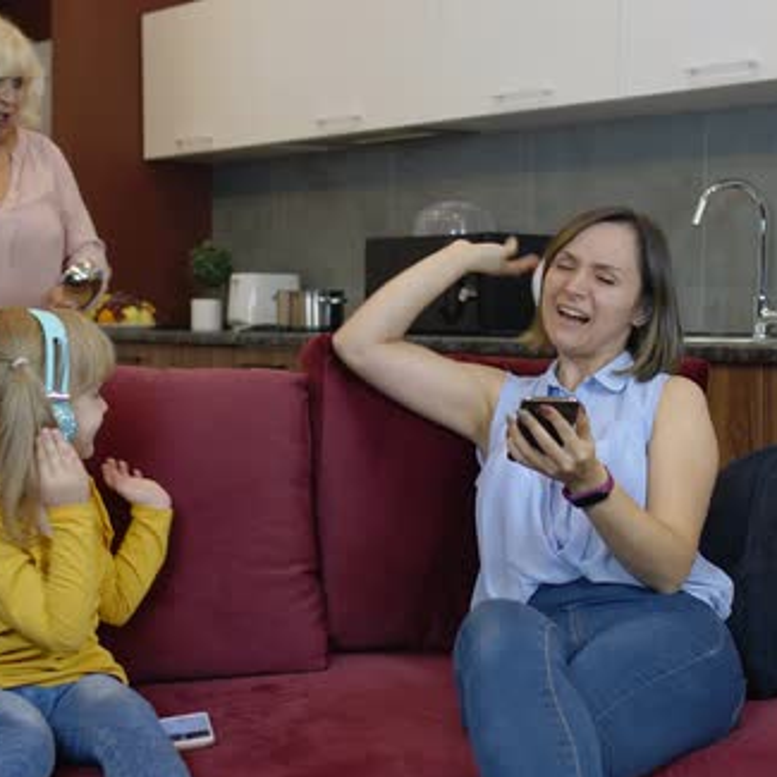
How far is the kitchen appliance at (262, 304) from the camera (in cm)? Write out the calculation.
Endpoints: (227, 288), (300, 288)
True size ≈ 25.9 cm
Size in the image = 300 − 227 = 73 px
Focal length ≈ 1480 px
Depth = focal length × true size ÷ size in the image = 1480 × 25.9 ÷ 73 = 525.1 cm
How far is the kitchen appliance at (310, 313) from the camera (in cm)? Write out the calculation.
Endpoints: (276, 310), (345, 310)
True size ≈ 23.1 cm
Size in the image = 345 − 276 = 69 px
Depth = focal length × true size ÷ size in the image = 1480 × 23.1 ÷ 69 = 495.5 cm
